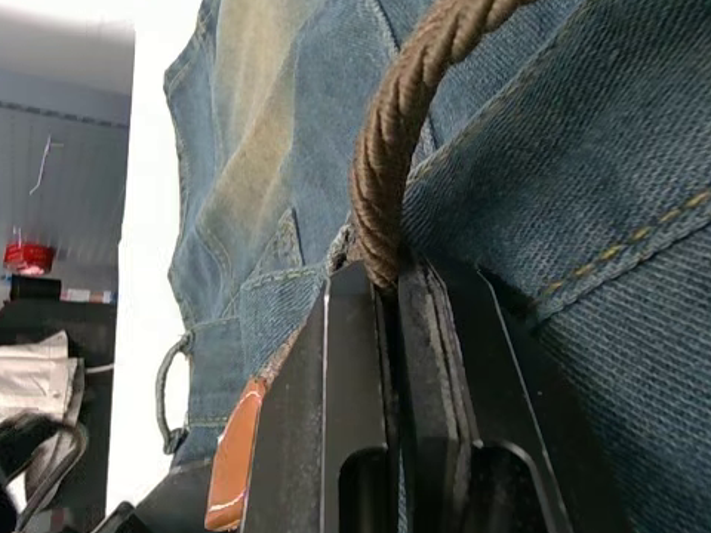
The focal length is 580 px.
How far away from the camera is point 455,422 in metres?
0.061

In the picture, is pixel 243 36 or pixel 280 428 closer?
pixel 280 428

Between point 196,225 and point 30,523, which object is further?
point 196,225

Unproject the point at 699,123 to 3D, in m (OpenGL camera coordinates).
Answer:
(0.043, 0.018, -0.070)

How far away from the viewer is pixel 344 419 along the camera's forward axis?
0.203ft

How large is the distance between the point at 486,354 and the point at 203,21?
13.72 inches

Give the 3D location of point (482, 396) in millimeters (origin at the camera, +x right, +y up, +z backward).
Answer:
(13, -14, -63)

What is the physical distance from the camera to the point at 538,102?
0.086 m

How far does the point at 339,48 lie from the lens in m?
0.162

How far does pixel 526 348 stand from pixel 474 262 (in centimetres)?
3.2

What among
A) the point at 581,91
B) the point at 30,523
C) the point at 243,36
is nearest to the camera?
the point at 581,91

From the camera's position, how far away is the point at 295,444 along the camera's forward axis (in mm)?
62

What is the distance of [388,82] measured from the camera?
0.234 feet

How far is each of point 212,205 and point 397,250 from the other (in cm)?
20.1

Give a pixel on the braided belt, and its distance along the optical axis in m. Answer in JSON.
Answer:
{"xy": [394, 173], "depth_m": 0.077}

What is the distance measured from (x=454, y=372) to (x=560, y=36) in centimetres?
5.2

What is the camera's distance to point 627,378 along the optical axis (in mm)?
78

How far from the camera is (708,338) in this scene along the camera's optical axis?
0.229ft
